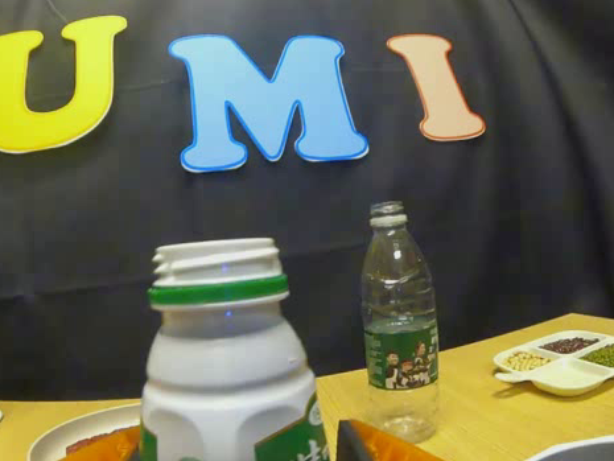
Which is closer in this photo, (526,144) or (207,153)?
(207,153)

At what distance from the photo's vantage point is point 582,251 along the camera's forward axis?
0.792m

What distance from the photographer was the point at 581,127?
0.797 m

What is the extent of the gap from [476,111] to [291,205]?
1.534ft

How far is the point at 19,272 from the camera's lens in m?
0.552

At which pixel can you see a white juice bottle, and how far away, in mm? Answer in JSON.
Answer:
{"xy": [235, 453], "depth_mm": 93}

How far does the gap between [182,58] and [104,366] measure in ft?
1.957

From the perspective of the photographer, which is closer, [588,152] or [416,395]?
[416,395]

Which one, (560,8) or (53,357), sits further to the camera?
(560,8)

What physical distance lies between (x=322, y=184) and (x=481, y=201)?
1.069ft

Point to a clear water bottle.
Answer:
(400, 329)

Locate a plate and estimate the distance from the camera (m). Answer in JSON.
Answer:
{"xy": [74, 433], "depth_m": 0.251}

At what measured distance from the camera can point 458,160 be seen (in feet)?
2.638

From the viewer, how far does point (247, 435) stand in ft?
0.311

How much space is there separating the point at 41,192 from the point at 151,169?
0.593 feet

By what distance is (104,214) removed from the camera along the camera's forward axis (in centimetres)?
60.6

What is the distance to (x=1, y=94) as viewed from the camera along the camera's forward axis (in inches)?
22.49

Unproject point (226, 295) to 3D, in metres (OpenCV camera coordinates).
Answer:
(-0.020, 0.018, 0.105)

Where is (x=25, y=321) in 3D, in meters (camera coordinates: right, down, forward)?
(-0.426, 0.155, 0.546)

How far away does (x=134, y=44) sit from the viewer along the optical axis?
0.652m
